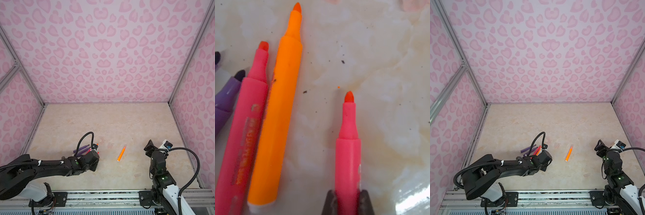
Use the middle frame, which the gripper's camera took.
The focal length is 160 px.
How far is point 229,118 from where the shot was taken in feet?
0.394

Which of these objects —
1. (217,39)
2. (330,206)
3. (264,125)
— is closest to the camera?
(330,206)

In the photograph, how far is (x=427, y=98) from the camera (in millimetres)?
100

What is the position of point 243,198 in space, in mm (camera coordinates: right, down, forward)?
(-48, 53, 110)

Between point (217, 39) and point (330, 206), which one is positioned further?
point (217, 39)

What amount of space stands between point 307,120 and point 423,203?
0.088 meters

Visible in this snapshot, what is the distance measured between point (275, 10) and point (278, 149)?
93mm

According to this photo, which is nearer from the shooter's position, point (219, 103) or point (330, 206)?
point (330, 206)

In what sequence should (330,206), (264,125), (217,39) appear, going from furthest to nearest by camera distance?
(217,39) > (264,125) > (330,206)

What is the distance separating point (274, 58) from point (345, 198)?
9.6 cm

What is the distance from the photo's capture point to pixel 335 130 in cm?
10.8

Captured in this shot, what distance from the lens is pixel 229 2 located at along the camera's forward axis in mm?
133

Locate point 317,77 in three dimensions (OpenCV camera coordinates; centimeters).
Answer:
(-0.2, -1.9, 11.4)

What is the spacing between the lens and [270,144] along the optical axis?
100 millimetres

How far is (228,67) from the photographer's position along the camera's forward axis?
4.96 inches

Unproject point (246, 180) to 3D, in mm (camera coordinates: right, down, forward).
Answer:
(-45, 41, 107)

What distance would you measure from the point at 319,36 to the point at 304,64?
2.2 centimetres

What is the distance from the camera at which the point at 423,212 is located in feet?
0.302

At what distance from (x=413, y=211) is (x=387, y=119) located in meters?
0.054

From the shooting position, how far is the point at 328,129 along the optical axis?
0.357ft

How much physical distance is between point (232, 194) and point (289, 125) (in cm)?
4.7

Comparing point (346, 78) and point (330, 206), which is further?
point (346, 78)

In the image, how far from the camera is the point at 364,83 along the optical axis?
10.8 cm
